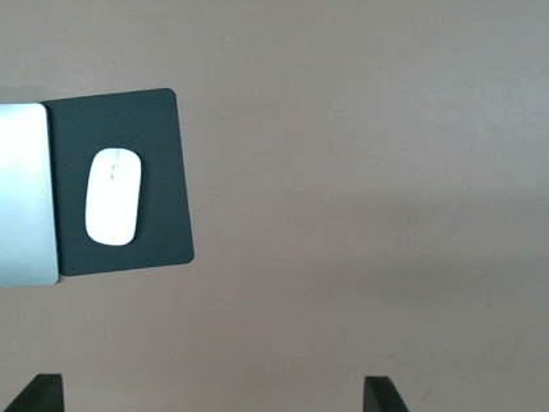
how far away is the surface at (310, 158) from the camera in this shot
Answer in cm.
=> 61.5 cm
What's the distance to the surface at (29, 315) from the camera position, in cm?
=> 60.0 cm
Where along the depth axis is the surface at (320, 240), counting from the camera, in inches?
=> 24.7 in
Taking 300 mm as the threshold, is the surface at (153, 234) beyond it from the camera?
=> yes
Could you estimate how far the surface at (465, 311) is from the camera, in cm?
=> 65.4 cm
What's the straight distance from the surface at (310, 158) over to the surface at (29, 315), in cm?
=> 38.9 cm
